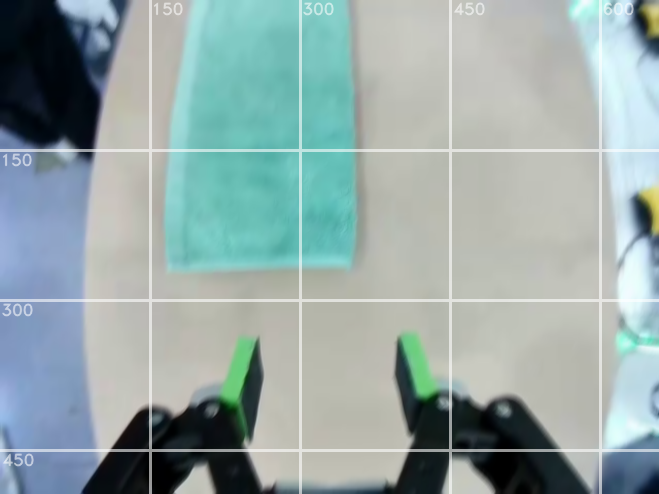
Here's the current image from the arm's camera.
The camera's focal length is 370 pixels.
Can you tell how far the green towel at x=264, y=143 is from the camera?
around 338 mm
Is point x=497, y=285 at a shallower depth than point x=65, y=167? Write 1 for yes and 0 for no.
1
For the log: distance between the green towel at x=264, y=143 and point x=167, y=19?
around 207 mm
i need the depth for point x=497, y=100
around 358 mm
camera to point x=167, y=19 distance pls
around 340 mm
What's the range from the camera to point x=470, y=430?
around 94 mm
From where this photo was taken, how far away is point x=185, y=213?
around 330 mm
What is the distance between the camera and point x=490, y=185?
around 352 mm
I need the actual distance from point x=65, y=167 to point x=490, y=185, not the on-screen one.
around 1488 mm
